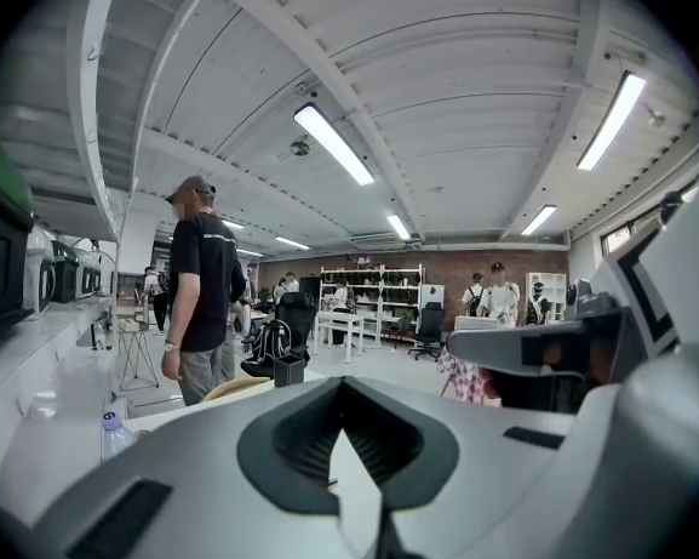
Question: Estimate depth: the surface at <334, 318>. In m, please. Roughly is fine. Number only.
Answer: 2.9

Question: Who is nearer to the camera, the surface at <481, 198> or the surface at <354, 211>?
Answer: surface at <481, 198>

Question: Where along the depth axis is the surface at <385, 169>, counting from the camera? In m, please. Roughly is fine. Number only.
Answer: 1.9

Question: Give me the range from the camera to the surface at <276, 153>. In m, please. Roughly is fine. Number only.
Answer: 1.9

Question: So how far is the surface at <256, 192> from the surface at <481, 198>? In m, please. Roughly is fine. Number only.
Answer: 3.5

Question: Find the distance between the surface at <348, 245> and the camera. In m, please. Roughly is fine. Number only.
Answer: 5.0

Question: Camera distance of the surface at <256, 192>? In m, please. Roughly is fine. Number only.
Answer: 2.4

Question: Q: distance between the surface at <276, 153> and the surface at <354, 211>? In m, please. Roughly is fine. Number only.
Answer: 1.9

